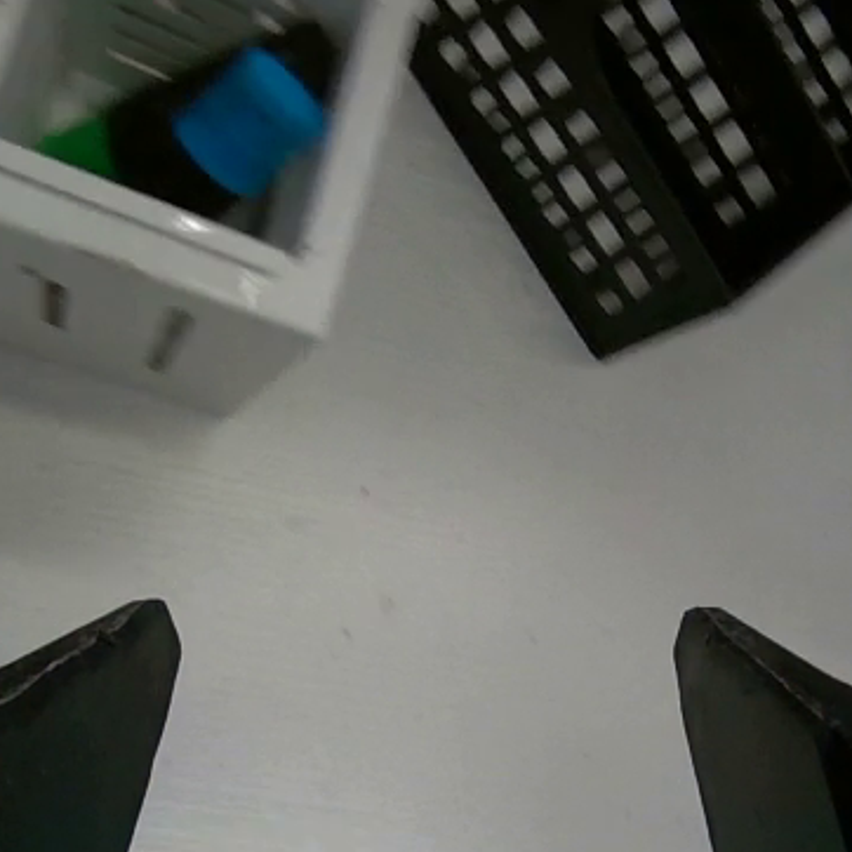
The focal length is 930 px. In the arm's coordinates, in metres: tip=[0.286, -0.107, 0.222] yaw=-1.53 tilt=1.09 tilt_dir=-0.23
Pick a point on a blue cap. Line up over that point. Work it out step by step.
Blue cap: at (250, 114)
Going straight down, the gripper lands at: (188, 638)
Error right in the picture ≈ -0.011 m (as if seen from straight overhead; perspective puts the point's pixel right of the landing spot)
Error up in the picture ≈ 0.133 m
Picture right, in the arm's axes = (cos(yaw), sin(yaw)) = (cos(-1.53), sin(-1.53)) = (0.041, -0.999)
Picture up, in the arm's axes = (-sin(yaw), cos(yaw)) = (0.999, 0.041)
Move = error right × picture right + error up × picture up = -0.011 × (0.041, -0.999) + 0.133 × (0.999, 0.041) = (0.132, 0.016) m
Goal = tip + move = (0.286, -0.107) + (0.132, 0.016) = (0.418, -0.091) m
Distance to move = √(0.132² + 0.016²) = 0.133 m
Already lined up (within 0.02 m)? 0.133 ≥ 0.02, so no
